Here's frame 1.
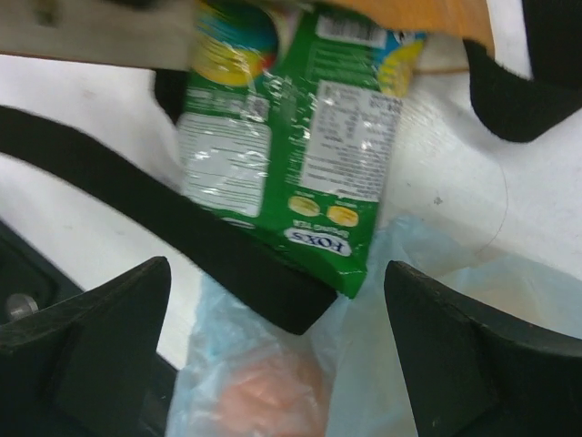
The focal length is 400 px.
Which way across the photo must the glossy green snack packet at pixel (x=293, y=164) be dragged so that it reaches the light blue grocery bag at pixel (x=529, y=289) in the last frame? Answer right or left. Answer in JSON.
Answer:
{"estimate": "right"}
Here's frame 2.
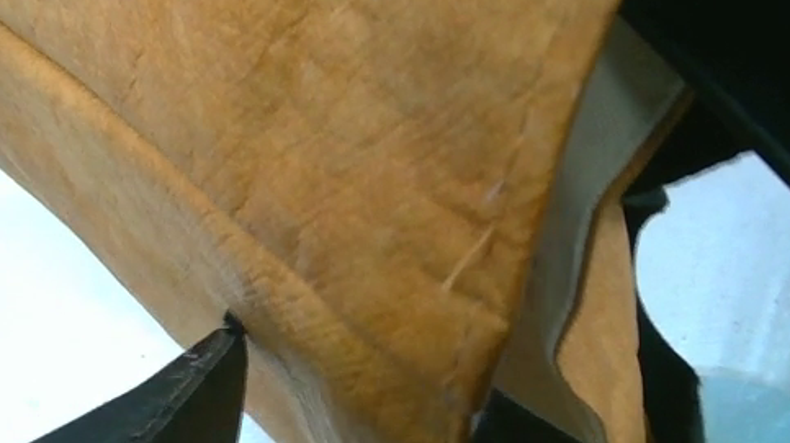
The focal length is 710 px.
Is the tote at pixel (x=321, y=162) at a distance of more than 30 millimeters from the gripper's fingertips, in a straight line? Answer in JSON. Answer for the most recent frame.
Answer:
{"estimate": true}
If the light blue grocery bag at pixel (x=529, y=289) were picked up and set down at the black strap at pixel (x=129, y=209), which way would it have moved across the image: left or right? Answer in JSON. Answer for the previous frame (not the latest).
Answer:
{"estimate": "left"}
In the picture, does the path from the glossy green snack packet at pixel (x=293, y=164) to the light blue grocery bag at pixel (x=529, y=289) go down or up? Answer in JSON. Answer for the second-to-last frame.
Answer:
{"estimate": "down"}
